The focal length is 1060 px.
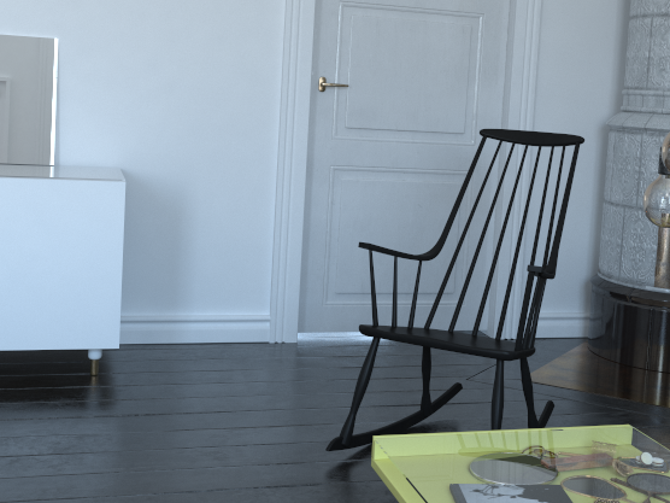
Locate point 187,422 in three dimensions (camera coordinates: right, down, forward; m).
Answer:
(-0.48, 0.55, 3.55)

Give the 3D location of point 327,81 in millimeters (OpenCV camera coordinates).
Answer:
(-34, -742, 4613)

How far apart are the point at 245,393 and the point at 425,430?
0.71 meters

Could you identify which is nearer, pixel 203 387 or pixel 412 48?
pixel 203 387

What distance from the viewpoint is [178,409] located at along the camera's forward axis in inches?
145

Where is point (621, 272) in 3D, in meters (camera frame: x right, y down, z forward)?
(1.24, 0.09, 4.55)

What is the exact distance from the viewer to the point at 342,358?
444 centimetres

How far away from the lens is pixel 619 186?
4.54 metres

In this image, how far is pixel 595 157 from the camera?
16.1ft

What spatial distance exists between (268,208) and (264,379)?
83 centimetres

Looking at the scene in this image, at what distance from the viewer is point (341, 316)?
4803 mm

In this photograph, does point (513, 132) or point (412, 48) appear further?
point (412, 48)

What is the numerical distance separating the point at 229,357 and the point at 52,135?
1.13m

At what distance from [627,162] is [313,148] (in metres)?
1.36

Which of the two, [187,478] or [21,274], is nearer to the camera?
[187,478]

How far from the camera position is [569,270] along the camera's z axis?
498 centimetres

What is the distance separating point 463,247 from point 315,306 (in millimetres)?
741

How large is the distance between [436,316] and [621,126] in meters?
1.21

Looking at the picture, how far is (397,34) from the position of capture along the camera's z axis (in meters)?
4.65

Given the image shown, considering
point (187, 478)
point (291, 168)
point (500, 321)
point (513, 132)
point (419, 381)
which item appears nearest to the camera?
point (187, 478)

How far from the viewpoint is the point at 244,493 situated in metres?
2.97

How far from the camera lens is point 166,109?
442 centimetres

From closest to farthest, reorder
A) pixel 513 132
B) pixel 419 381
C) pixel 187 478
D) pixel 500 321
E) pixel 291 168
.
1. pixel 187 478
2. pixel 500 321
3. pixel 513 132
4. pixel 419 381
5. pixel 291 168
